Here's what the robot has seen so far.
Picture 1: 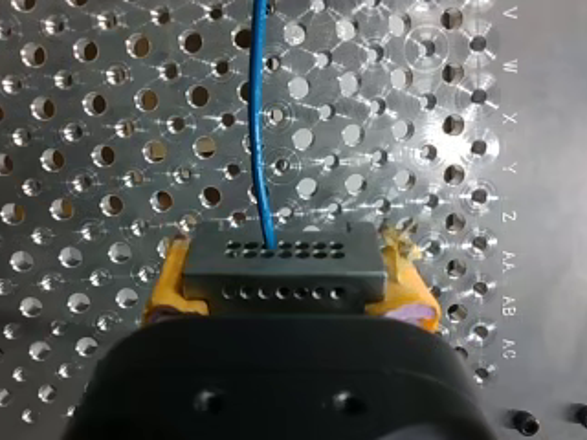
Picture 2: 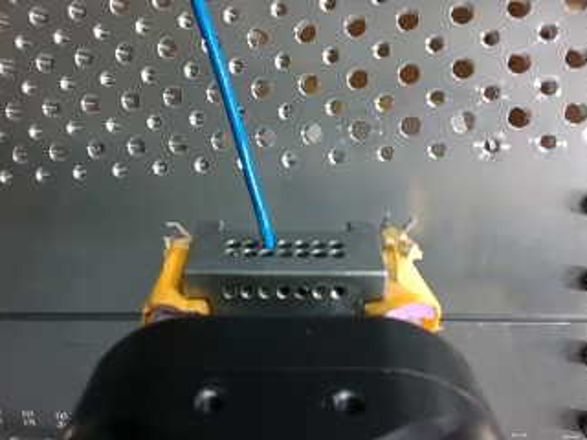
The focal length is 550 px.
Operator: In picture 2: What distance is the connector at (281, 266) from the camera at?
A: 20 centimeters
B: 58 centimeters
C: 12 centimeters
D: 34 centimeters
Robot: C
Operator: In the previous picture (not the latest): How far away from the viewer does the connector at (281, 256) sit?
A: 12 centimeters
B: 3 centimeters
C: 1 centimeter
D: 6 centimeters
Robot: A
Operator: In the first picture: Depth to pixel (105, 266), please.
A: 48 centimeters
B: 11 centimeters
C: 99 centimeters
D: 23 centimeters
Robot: D
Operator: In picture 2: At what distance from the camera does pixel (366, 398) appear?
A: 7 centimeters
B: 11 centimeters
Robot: A
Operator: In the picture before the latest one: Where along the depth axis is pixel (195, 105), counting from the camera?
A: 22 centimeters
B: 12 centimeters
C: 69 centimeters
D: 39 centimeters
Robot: A
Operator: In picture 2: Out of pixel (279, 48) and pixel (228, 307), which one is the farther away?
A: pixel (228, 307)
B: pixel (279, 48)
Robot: B
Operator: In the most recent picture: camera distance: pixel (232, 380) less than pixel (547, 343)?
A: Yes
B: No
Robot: A
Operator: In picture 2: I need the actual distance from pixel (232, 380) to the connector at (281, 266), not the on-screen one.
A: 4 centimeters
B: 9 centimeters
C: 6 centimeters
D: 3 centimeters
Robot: A
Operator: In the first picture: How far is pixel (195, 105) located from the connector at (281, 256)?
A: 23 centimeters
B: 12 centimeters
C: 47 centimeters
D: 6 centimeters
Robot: B
